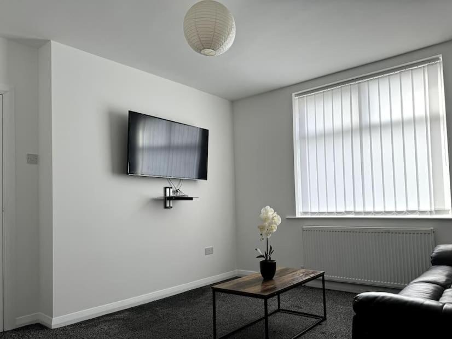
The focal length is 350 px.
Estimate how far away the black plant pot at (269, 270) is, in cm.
285.9
